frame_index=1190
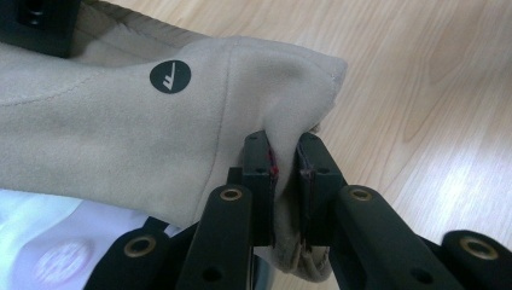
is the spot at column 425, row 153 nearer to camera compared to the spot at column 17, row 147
No.

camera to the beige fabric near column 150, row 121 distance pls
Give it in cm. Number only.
11.2

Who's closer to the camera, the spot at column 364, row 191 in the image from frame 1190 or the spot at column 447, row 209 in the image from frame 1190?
spot at column 364, row 191 in the image from frame 1190

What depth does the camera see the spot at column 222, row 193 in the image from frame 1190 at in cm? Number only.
7.2

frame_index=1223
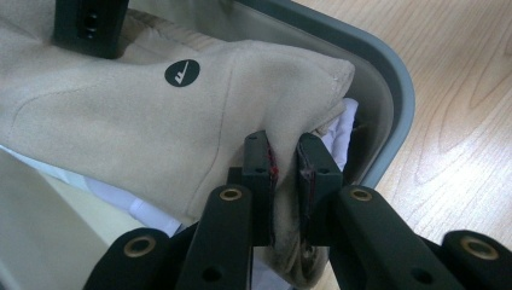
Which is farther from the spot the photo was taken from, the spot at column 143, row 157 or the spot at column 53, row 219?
spot at column 53, row 219

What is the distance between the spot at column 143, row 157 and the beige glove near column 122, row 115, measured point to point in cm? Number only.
2.1

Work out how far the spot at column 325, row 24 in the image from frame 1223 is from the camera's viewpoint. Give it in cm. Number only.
11.4

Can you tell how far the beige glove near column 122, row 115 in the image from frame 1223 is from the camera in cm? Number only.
11.3

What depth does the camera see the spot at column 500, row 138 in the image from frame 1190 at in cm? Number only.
19.3

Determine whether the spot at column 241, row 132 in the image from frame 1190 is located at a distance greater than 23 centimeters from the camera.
No.

